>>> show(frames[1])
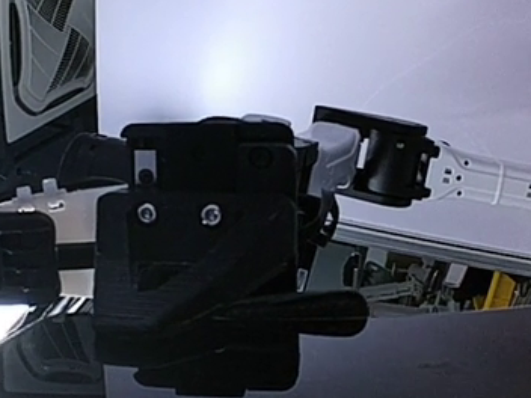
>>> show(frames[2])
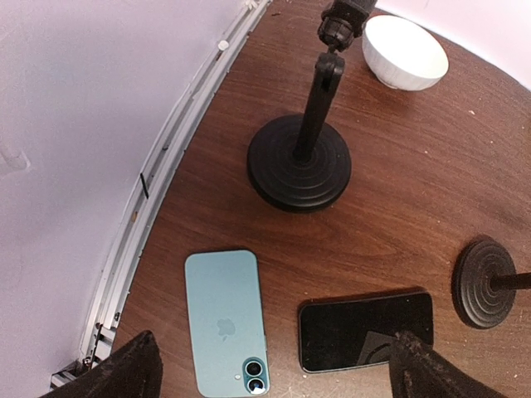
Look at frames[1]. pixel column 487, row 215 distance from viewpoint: 83 cm
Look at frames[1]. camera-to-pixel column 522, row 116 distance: 74 cm
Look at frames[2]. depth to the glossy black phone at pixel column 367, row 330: 25 cm
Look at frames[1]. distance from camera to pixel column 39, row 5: 221 cm
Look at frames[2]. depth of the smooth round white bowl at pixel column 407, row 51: 31 cm
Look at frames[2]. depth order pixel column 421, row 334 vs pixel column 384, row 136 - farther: Pixel column 384, row 136
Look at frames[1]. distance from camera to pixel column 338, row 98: 81 cm
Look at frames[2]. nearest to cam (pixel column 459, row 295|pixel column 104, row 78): Pixel column 104, row 78
